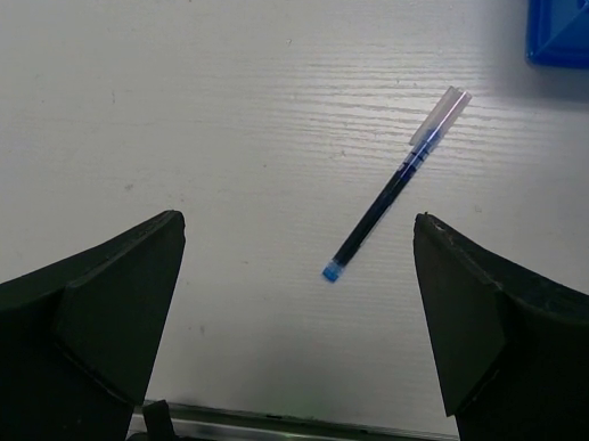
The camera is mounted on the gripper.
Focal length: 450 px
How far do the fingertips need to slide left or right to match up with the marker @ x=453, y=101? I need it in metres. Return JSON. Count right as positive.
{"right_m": 0.093}
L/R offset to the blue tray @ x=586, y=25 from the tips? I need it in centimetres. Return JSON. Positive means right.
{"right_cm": 14.1}
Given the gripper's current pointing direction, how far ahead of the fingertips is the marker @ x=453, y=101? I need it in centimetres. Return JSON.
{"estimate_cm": 12.9}
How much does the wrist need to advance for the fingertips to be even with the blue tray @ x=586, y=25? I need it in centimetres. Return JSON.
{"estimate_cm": 11.6}
